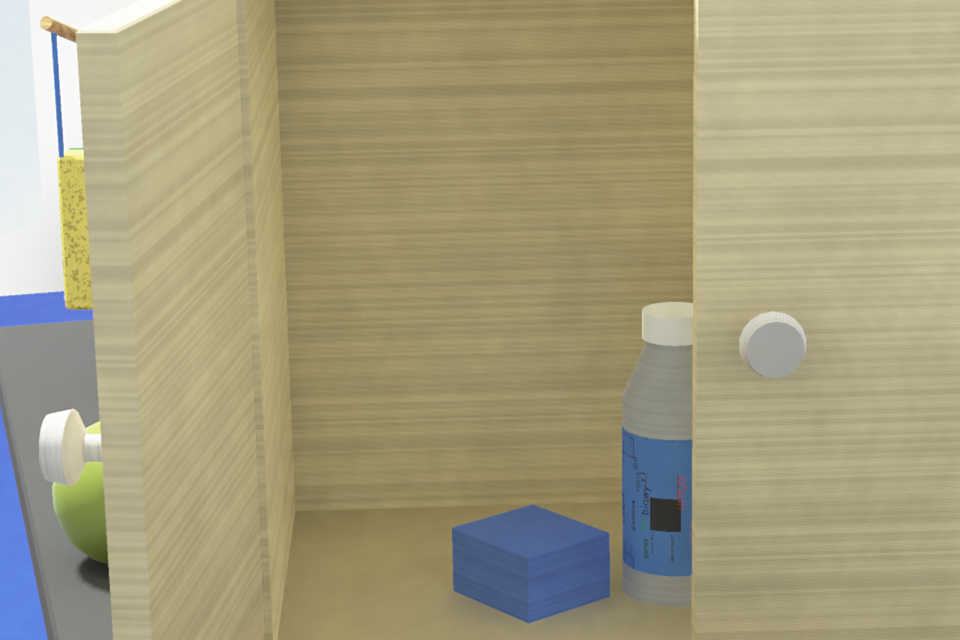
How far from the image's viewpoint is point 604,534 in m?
1.086

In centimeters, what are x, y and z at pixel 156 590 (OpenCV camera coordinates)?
(-11.5, 9.6, 83.2)

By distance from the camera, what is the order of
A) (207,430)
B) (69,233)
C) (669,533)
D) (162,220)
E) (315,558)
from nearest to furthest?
(162,220), (207,430), (669,533), (315,558), (69,233)

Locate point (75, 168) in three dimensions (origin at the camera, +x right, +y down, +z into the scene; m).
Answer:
(-0.247, -0.093, 1.428)

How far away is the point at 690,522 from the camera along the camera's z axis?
3.516 ft

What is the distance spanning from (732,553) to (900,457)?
8.3 cm

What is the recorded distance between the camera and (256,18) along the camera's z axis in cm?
102.1

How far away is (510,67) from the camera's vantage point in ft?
3.833

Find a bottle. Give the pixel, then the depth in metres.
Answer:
(659,460), 1.065 metres

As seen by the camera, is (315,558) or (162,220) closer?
(162,220)

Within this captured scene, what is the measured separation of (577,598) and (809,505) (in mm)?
135

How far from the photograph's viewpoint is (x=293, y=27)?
1160 mm

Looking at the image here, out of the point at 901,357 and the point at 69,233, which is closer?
the point at 901,357

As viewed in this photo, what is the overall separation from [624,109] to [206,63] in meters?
0.327

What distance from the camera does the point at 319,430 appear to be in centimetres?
121.2

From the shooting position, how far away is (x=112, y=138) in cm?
78.2

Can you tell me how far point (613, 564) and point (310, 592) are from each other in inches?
5.85

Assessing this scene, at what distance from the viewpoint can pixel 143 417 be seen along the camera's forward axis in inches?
31.97
